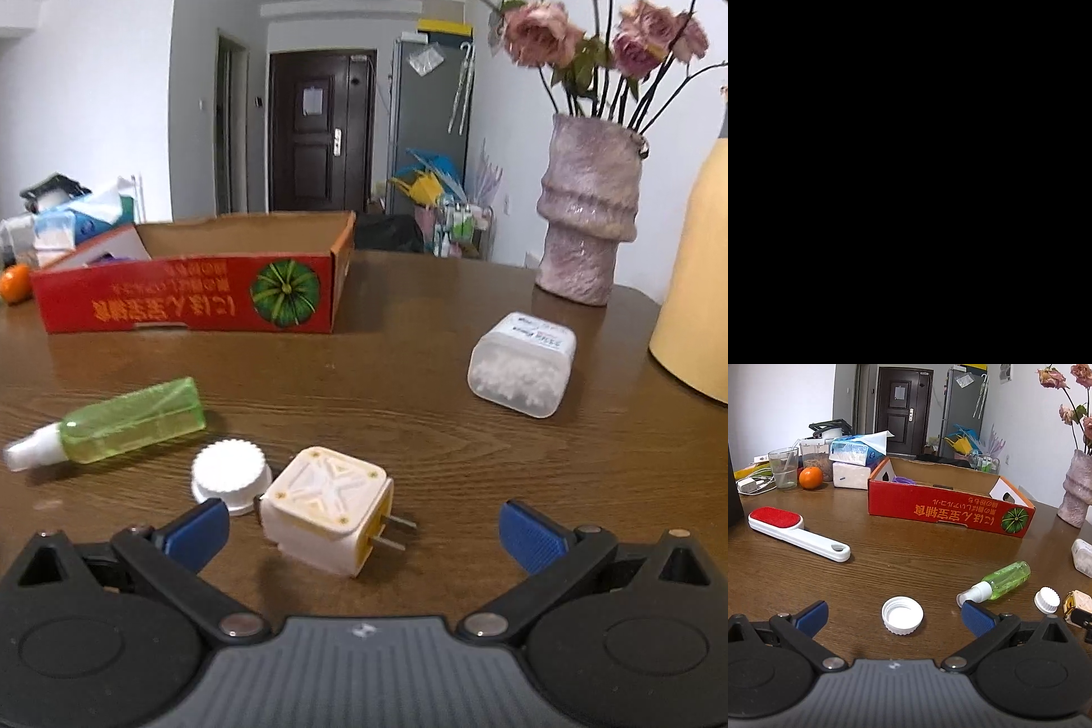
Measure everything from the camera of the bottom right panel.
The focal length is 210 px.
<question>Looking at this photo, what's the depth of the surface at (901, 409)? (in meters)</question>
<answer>Approx. 3.962 m.</answer>
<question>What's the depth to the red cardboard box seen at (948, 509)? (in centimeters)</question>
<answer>Approx. 38.3 cm.</answer>
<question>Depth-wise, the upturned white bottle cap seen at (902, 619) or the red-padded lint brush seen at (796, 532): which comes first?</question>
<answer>The upturned white bottle cap.</answer>
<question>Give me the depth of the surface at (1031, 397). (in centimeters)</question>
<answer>Approx. 116.1 cm.</answer>
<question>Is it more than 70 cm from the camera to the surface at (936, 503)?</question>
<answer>No.</answer>
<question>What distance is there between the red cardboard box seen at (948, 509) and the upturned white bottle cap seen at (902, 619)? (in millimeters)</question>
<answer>Approx. 241 mm.</answer>
